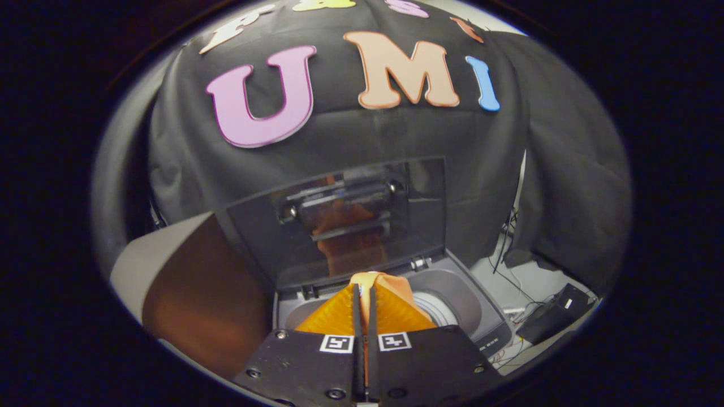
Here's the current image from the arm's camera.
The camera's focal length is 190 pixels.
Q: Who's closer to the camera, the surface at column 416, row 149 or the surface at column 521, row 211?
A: The surface at column 416, row 149.
